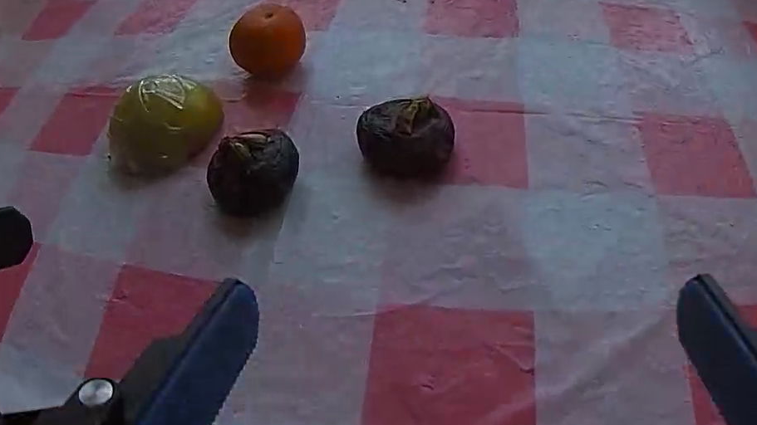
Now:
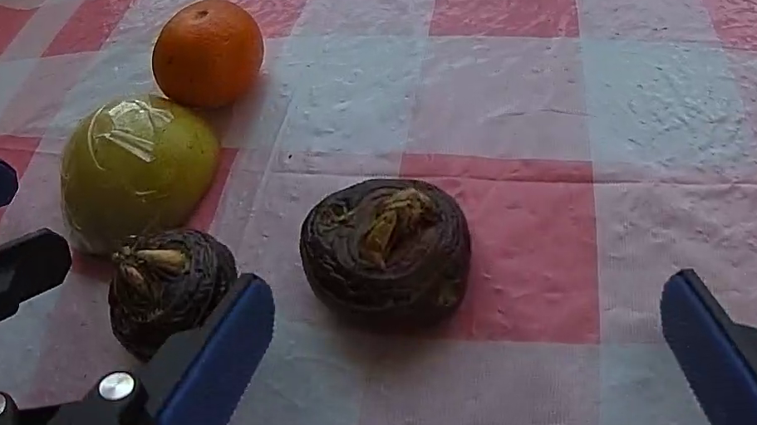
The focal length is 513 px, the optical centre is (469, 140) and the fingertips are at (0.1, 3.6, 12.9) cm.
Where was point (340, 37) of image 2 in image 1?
[357, 33]
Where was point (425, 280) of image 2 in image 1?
[431, 141]
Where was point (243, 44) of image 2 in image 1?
[300, 29]
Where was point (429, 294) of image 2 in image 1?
[431, 149]
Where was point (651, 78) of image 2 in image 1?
[564, 61]
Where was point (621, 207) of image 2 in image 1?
[540, 125]
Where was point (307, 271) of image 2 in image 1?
[360, 140]
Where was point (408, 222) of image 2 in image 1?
[424, 111]
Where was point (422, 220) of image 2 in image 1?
[431, 112]
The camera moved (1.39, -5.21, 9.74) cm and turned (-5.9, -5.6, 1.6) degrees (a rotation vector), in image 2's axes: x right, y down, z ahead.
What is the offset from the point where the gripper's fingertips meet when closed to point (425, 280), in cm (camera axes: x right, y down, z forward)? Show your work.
Match in image 1: (431, 141)
Lens distortion: small
Corrected for the turn = (431, 141) rotated by (5.9, 5.6, -1.6) degrees = (480, 88)
Disparity in y = 88 - 280 = -192 px
Pixels from centre = 88 - 140 = -52 px
Depth = (focal length × move down - pixels from centre × move ahead) / disparity = (513 × (-5.21) - (-52) × 9.74) / (-192) = (-2672.73 - (-506.48)) / (-192) = -2166.25 / (-192) = 11.3 cm
Right of the camera = (x - centre x) × depth / focal length = (425 - 469) × 11.3 / 513 = -1.0 cm
Down from the camera = (y - centre y) × depth / focal length = (280 - 140) × 11.3 / 513 = 3.1 cm
From the fingertips = (right, down, depth) - fingertips = (-1.0, 3.1, 11.3) - (0.1, 3.6, 12.9) = (-1.1, -0.5, -1.6) cm
Between the fingers? yes
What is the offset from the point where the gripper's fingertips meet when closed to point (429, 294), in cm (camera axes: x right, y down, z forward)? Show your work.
Match in image 1: (431, 149)
Lens distortion: small
Corrected for the turn = (431, 149) rotated by (5.9, 5.6, -1.6) degrees = (481, 96)
Disparity in y = 96 - 294 = -198 px
Pixels from centre = 96 - 140 = -44 px
Depth = (focal length × move down - pixels from centre × move ahead) / disparity = (513 × (-5.21) - (-44) × 9.74) / (-198) = (-2672.73 - (-428.56)) / (-198) = -2244.17 / (-198) = 11.3 cm
Right of the camera = (x - centre x) × depth / focal length = (429 - 469) × 11.3 / 513 = -0.9 cm
Down from the camera = (y - centre y) × depth / focal length = (294 - 140) × 11.3 / 513 = 3.4 cm
From the fingertips = (right, down, depth) - fingertips = (-0.9, 3.4, 11.3) - (0.1, 3.6, 12.9) = (-1.0, -0.2, -1.6) cm
Between the fingers? yes
